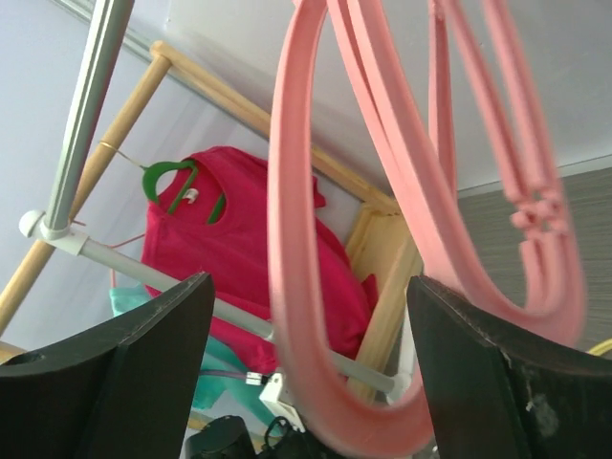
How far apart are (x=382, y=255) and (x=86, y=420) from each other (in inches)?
32.77

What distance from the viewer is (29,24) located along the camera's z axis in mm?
731

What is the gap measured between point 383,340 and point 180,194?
1.396 ft

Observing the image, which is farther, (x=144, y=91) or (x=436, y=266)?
(x=144, y=91)

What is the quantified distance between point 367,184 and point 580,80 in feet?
1.384

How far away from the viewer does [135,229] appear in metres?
0.759

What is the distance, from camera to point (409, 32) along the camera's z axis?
0.525 m

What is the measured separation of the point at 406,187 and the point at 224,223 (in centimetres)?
58.5

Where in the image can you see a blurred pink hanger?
[294,191]

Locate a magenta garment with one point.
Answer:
[232,240]

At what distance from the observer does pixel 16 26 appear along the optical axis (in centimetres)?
72.4

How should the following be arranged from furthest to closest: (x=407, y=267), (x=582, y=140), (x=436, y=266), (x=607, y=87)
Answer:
1. (x=407, y=267)
2. (x=582, y=140)
3. (x=607, y=87)
4. (x=436, y=266)

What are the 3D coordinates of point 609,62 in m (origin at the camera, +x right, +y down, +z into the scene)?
(0.334, -0.183, 0.443)

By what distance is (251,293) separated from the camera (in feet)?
2.127

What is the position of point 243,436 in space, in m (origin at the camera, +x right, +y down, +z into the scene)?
(-0.066, 0.221, 0.437)

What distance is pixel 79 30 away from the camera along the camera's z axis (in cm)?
76.6

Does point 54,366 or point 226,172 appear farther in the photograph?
point 226,172

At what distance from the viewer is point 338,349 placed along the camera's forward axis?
0.699m

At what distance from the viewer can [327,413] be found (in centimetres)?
12.9
